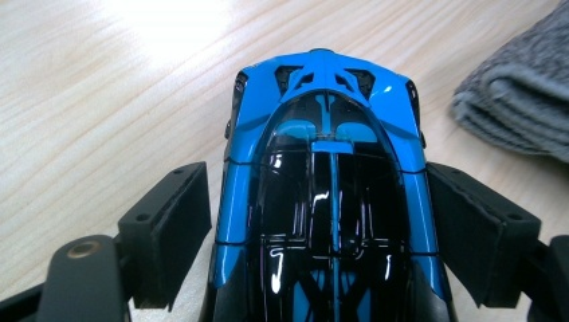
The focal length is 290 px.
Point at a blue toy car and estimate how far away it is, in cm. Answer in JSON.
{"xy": [325, 256], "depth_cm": 7.2}
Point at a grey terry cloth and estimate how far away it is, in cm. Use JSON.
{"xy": [510, 102], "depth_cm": 11.5}
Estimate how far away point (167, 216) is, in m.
0.066
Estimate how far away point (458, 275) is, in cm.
7.4
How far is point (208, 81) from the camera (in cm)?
15.1
